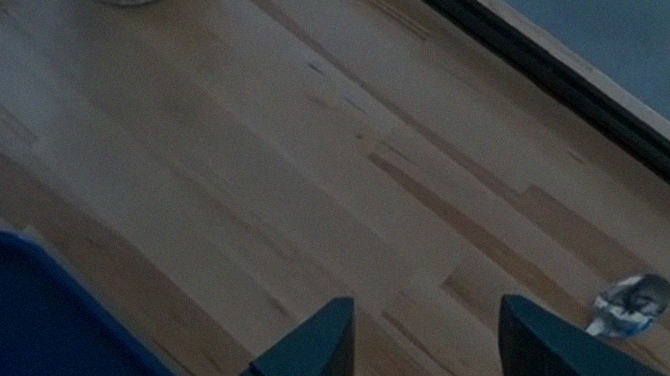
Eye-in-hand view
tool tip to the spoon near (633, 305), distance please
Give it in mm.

357 millimeters

